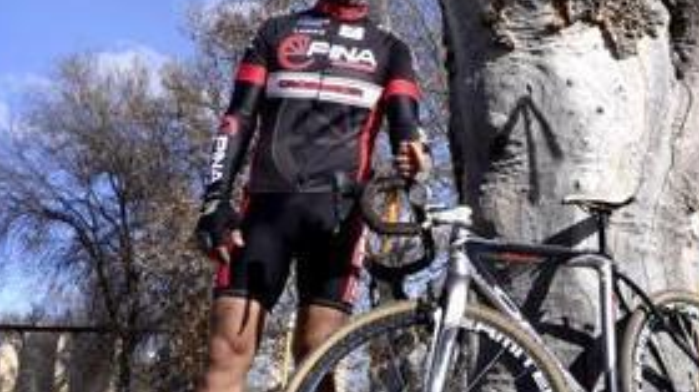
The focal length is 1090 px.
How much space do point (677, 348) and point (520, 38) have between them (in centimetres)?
163

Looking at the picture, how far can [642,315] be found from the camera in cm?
431

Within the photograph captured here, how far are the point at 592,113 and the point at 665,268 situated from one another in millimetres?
812

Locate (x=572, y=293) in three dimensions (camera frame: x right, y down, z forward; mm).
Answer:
(951, 417, 4598)

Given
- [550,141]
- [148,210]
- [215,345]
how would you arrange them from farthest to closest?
[148,210] → [550,141] → [215,345]

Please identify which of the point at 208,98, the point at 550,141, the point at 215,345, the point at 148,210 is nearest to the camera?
the point at 215,345

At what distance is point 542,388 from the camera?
3638mm

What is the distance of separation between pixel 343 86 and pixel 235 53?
17.1m

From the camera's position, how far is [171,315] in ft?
83.1

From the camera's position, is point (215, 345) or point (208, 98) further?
point (208, 98)

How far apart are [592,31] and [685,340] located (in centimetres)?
157

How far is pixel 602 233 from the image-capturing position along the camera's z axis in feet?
14.4

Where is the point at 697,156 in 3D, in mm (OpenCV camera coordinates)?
(1757, -195, 5328)

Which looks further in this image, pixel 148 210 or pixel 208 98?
pixel 148 210

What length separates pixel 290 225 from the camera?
13.8 ft

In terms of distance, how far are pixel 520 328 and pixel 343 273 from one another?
2.74 feet

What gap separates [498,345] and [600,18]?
6.70ft

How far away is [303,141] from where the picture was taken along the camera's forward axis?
430 cm

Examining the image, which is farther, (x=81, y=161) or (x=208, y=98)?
(x=81, y=161)

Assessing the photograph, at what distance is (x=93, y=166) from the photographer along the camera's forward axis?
3038 centimetres

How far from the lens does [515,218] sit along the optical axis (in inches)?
193

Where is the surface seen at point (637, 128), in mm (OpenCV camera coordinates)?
(1391, -321, 5125)

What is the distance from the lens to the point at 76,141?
3053 cm
